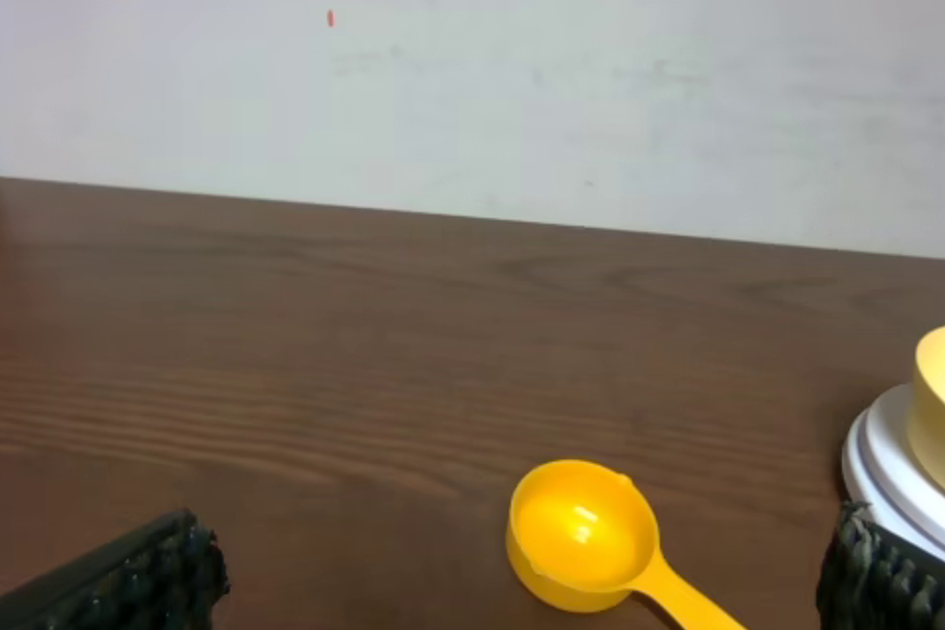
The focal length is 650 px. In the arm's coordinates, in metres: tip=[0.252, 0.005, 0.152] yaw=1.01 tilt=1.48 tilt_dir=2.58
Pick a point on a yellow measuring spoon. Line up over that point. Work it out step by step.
Yellow measuring spoon: at (585, 537)
Going straight down, the gripper lands: below the picture
Error right in the picture ≈ 0.037 m
Error up in the picture ≈ 0.137 m
Picture right, in the arm's axes = (cos(yaw), sin(yaw)) = (cos(1.01), sin(1.01)) = (0.532, 0.847)
Picture up, in the arm's axes = (-sin(yaw), cos(yaw)) = (-0.847, 0.532)
Move = error right × picture right + error up × picture up = 0.037 × (0.532, 0.847) + 0.137 × (-0.847, 0.532) = (-0.096, 0.104) m
Target = tip + move = (0.252, 0.005) + (-0.096, 0.104) = (0.156, 0.109) m
Length of the move = √((-0.096)² + 0.104²) = 0.142 m
Lined up already (within 0.02 m)? 0.142 ≥ 0.02, so no
